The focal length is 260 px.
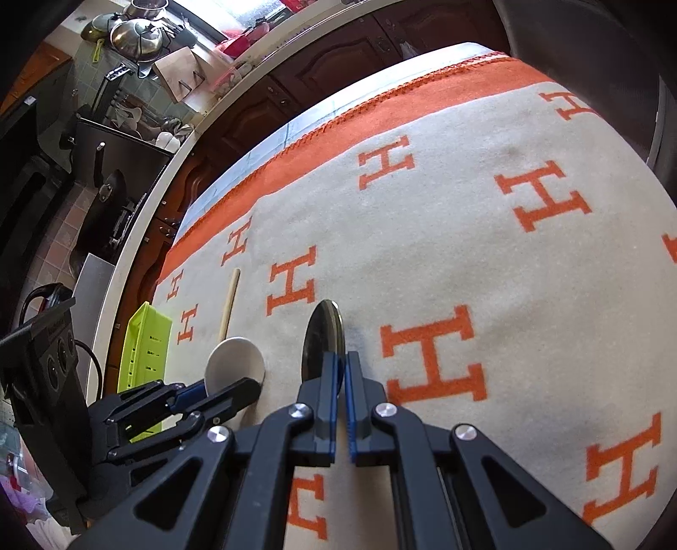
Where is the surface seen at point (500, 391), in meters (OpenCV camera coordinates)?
(0.066, 0.041, 0.086)

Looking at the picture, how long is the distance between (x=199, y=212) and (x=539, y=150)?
0.502m

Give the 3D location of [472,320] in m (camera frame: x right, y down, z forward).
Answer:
(0.060, 0.013, 0.105)

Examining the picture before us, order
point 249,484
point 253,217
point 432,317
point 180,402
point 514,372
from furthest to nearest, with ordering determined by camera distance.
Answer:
point 253,217 → point 180,402 → point 432,317 → point 514,372 → point 249,484

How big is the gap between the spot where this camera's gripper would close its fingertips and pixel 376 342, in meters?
0.020

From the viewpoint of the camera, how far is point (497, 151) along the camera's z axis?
0.412 ft

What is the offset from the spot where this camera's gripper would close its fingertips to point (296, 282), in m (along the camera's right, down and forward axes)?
(-0.031, -0.042, 0.050)

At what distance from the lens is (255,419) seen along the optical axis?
15.3 cm

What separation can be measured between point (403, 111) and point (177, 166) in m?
0.739

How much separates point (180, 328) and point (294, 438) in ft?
0.892

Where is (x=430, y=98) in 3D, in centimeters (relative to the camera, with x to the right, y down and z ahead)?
(8.5, -18.1, 18.2)

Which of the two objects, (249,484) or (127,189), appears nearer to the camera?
(249,484)

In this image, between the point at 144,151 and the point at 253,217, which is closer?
the point at 253,217

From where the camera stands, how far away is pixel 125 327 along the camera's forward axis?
435 millimetres

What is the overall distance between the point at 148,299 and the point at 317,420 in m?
0.633

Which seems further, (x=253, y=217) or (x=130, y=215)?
(x=130, y=215)

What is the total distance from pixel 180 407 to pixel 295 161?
0.259 m

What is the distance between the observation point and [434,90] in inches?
7.25

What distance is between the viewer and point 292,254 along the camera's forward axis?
195 mm

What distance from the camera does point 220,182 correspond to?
42.8 cm

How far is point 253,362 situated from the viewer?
16.5 centimetres

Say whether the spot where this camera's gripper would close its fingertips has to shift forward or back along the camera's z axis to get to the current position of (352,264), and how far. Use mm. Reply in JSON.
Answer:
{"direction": "forward", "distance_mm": 28}

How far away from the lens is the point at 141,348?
0.811ft

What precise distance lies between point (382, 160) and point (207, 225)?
283 millimetres

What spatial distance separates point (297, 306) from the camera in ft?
0.557

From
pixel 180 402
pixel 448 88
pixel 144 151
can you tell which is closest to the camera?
pixel 180 402

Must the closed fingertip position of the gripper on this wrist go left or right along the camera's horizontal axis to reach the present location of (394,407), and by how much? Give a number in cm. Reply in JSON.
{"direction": "right", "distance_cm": 1.7}
